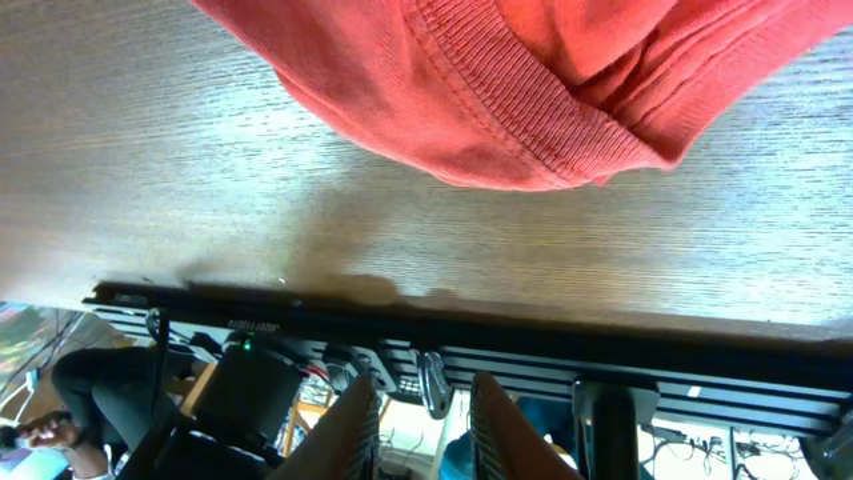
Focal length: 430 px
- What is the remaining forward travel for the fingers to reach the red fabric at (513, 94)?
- Approximately 1.8 inches.
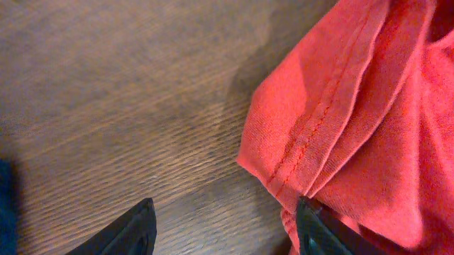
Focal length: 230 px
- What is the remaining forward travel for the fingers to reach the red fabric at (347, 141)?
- Approximately 0.6 inches.
